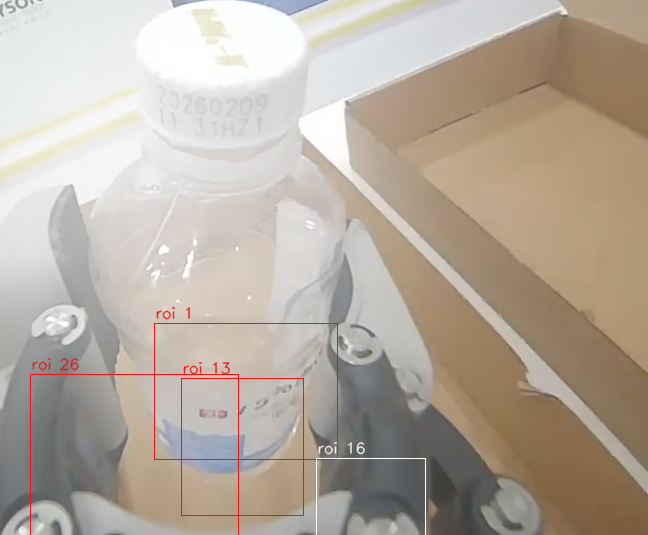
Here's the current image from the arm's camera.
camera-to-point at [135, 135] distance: 6.4 feet.
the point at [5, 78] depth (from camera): 5.9 feet.
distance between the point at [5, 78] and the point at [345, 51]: 5.3 feet.
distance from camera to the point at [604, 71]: 1.4 feet.
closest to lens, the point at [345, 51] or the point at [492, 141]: The point at [492, 141].
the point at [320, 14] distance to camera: 8.0 feet.
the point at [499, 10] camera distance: 7.4 feet.
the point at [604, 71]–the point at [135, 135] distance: 6.3 feet.
